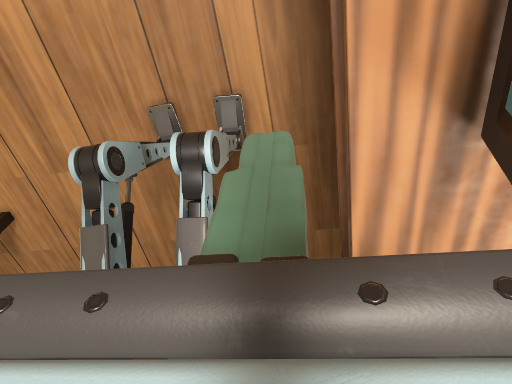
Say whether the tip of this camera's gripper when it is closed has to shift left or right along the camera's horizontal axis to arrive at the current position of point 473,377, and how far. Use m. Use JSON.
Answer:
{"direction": "right", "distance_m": 0.021}

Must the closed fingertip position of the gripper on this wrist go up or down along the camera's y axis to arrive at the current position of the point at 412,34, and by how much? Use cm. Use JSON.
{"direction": "up", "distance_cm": 12.3}

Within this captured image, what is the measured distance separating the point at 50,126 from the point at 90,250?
0.729m

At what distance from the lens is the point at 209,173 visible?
2.473ft

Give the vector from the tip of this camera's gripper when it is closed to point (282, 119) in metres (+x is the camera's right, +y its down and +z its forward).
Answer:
(0.081, -0.222, 1.002)

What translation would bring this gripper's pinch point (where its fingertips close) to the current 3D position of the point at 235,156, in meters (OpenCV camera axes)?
(-0.080, -0.110, 1.097)

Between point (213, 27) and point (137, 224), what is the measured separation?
858 mm

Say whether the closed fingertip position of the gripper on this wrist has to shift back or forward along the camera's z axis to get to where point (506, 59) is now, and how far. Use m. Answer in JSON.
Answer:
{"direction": "forward", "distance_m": 0.132}

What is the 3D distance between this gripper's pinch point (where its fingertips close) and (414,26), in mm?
241

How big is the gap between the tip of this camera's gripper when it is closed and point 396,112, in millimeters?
250

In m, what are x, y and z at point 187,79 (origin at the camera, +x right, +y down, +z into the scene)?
(-0.216, -0.355, 1.103)

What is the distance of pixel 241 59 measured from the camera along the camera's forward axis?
1.054 meters

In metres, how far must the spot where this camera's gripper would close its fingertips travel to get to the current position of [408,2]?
0.239

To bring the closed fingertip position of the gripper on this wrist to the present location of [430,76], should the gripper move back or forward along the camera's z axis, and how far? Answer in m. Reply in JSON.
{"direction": "forward", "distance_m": 0.178}

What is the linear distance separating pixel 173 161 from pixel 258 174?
2.053ft

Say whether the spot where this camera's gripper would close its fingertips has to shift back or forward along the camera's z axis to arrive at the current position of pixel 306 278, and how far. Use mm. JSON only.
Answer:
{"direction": "back", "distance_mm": 89}

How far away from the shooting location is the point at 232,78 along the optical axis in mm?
1089

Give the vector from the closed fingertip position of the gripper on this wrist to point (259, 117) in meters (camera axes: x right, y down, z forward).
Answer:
(0.005, -0.229, 1.004)

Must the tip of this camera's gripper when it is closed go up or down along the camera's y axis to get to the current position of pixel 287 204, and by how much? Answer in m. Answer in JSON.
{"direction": "down", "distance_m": 0.021}

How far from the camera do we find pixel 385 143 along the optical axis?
373 mm
